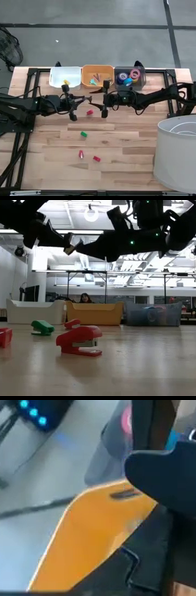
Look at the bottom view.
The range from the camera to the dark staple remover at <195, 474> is 8.2 cm.
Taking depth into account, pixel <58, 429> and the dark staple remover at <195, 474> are 360.1 cm apart.
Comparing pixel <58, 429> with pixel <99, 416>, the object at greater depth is pixel <58, 429>.
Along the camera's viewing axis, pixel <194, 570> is 9.8 cm out.
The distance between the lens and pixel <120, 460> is 50.8 cm.
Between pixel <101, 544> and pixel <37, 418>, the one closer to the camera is pixel <101, 544>.
